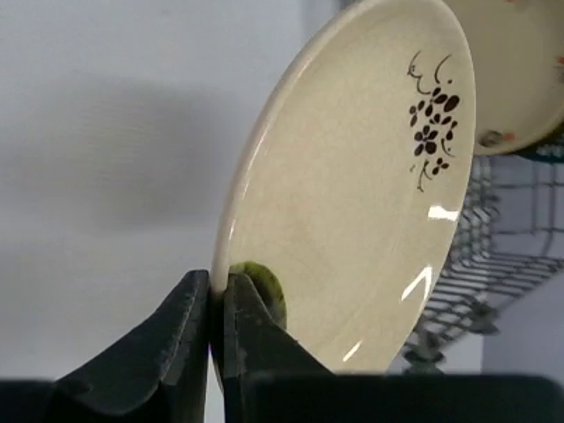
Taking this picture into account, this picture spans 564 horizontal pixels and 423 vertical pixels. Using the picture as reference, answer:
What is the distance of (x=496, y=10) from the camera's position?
46.6 centimetres

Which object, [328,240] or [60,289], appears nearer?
[328,240]

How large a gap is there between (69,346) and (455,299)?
470 millimetres

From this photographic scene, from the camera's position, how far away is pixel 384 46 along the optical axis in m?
0.176

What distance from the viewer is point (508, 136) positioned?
469mm

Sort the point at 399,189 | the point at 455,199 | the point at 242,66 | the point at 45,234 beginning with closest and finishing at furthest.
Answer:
the point at 399,189
the point at 455,199
the point at 45,234
the point at 242,66

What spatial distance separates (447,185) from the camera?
0.239 meters

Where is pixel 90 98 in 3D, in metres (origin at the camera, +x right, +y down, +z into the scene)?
(-0.100, -0.059, 0.278)

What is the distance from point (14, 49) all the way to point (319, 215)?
17.0 centimetres

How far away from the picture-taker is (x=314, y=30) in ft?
1.354

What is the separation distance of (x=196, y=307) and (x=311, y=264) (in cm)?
7.6

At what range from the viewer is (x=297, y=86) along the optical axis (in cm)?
15.3

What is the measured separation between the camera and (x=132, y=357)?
85 mm

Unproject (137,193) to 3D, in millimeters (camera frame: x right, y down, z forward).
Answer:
(-82, -10, 306)

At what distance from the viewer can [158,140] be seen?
313 millimetres

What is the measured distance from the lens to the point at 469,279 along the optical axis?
2.187 feet

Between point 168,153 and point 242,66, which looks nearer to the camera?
point 168,153

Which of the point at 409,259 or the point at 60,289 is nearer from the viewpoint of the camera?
the point at 409,259

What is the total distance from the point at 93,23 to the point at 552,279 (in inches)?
25.84

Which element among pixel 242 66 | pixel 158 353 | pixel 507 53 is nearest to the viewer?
pixel 158 353

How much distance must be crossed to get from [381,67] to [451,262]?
0.484 m

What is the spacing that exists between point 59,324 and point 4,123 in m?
0.104

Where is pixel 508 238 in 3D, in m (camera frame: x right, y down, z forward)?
(0.302, 0.037, 0.753)
